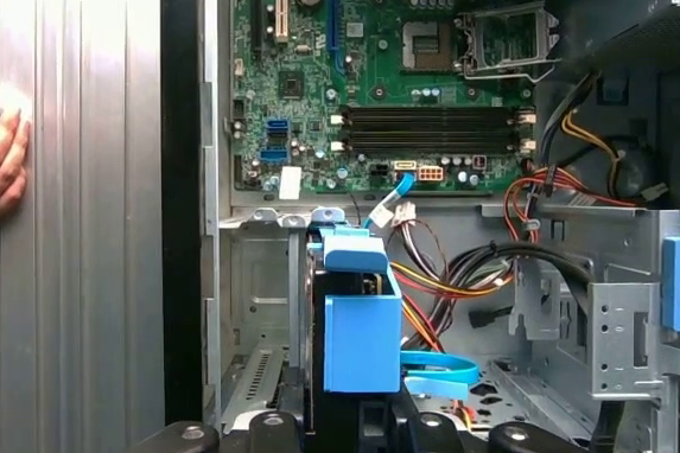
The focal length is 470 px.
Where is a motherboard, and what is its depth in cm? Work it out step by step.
Pixel: (395, 37)
Edge pixels: (233, 55), (547, 55)
Size in the image = 547 − 233 = 314 px
Physical size ≈ 24.4 cm
Depth = focal length × physical size ÷ size in the image = 470 × 24.4 ÷ 314 = 36.5 cm
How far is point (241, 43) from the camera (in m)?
0.38
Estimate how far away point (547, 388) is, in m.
0.35
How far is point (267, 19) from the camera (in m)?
0.37
